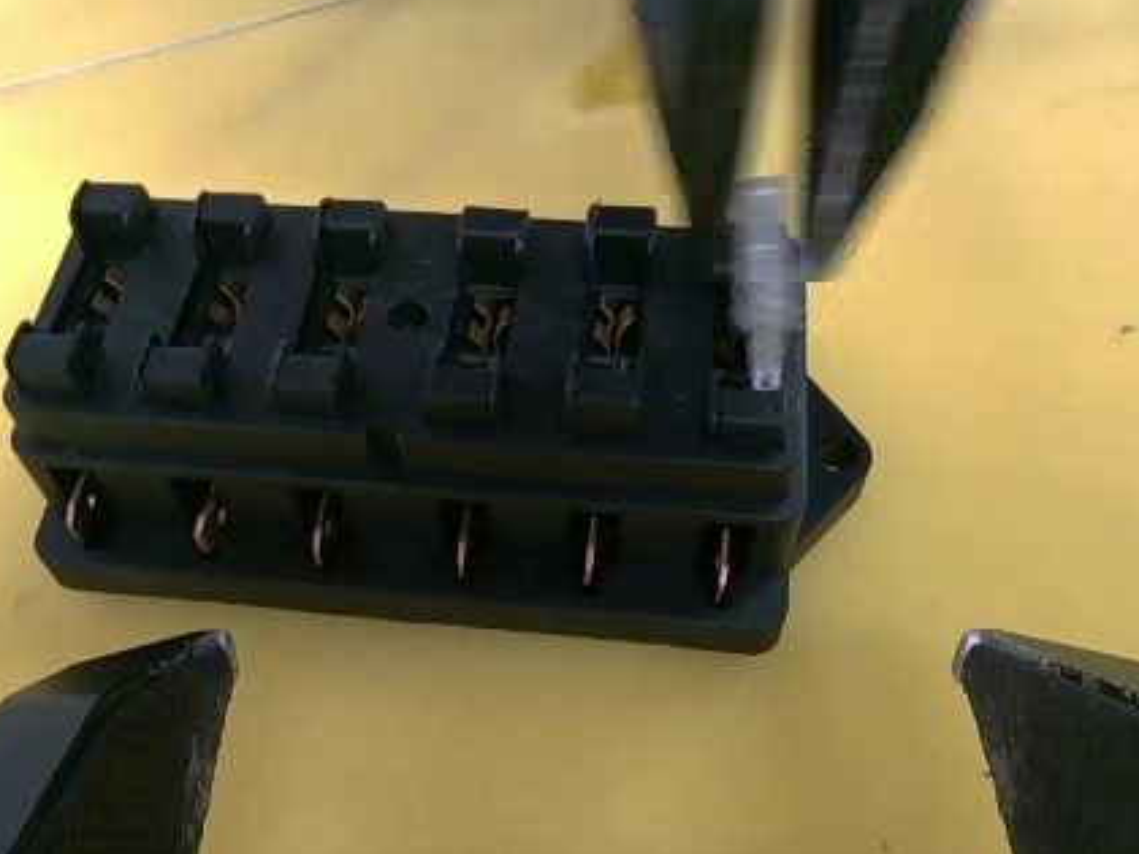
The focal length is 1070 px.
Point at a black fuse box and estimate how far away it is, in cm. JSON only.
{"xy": [475, 416], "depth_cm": 12.3}
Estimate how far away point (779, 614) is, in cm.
13.6
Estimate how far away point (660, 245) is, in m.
0.133
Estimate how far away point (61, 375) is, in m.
0.126
